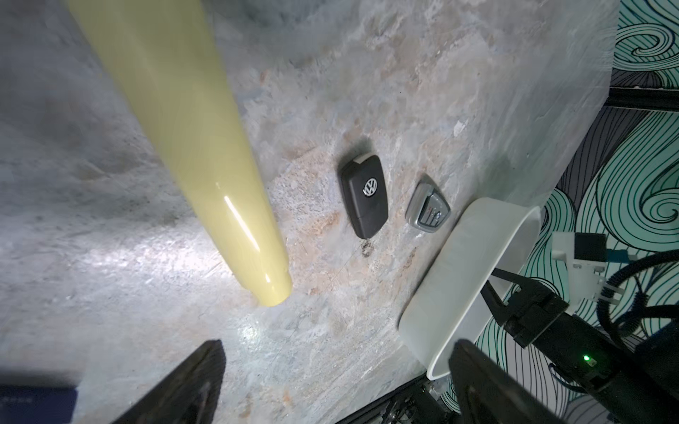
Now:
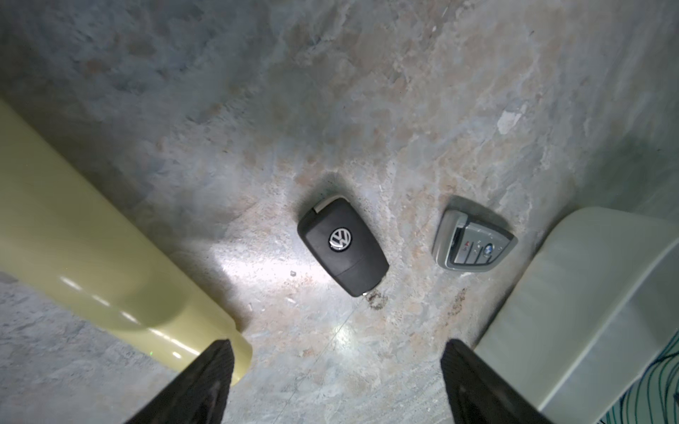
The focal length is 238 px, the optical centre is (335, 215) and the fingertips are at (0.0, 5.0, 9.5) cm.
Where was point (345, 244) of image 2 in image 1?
[372, 192]
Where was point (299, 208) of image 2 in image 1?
[339, 160]
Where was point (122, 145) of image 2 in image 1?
[235, 66]
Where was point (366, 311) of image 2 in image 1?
[359, 258]
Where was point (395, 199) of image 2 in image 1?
[395, 167]
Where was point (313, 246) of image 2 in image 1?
[351, 189]
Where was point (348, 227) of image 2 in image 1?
[377, 179]
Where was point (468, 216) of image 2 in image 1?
[433, 188]
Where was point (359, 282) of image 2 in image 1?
[370, 227]
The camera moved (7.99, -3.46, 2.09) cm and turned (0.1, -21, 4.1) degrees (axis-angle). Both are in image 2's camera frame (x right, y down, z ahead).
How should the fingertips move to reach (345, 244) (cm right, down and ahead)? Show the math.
In image 1: (372, 192)
Lens distortion: small
With the camera's turn undone = (372, 192) rotated by (-0.1, 21, -4.1) degrees = (469, 183)
Shift in x = 469 − 345 = 124 px
Pixels from centre = 469 − 335 = 134 px
Depth = (focal length × move right − pixels from centre × move ahead) / shift = (238 × 7.99 − 134 × 2.09) / 124 = (1901.62 − 280.06) / 124 = 1621.56 / 124 = 13.1 cm
Right of the camera = (x − centre x) × depth / focal length = (345 − 335) × 13.1 / 238 = 0.6 cm
Down from the camera = (y − centre y) × depth / focal length = (244 − 215) × 13.1 / 238 = 1.6 cm
Offset = (right, down, depth) − fingertips = (0.6, 1.6, 13.1) − (0.0, 5.0, 9.5) = (0.6, -3.4, 3.6) cm
Between the fingers? no
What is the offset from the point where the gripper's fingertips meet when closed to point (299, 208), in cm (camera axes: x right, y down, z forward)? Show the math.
In image 1: (339, 160)
Lens distortion: small
With the camera's turn undone = (339, 160) rotated by (-0.1, 21, -4.1) degrees = (426, 153)
Shift in x = 426 − 299 = 127 px
Pixels from centre = 426 − 335 = 91 px
Depth = (focal length × move right − pixels from centre × move ahead) / shift = (238 × 7.99 − 91 × 2.09) / 127 = (1901.62 − 190.19) / 127 = 1711.43 / 127 = 13.5 cm
Right of the camera = (x − centre x) × depth / focal length = (299 − 335) × 13.5 / 238 = -2.0 cm
Down from the camera = (y − centre y) × depth / focal length = (208 − 215) × 13.5 / 238 = -0.4 cm
Offset = (right, down, depth) − fingertips = (-2.0, -0.4, 13.5) − (0.0, 5.0, 9.5) = (-2.0, -5.4, 4.0) cm
Between the fingers? no
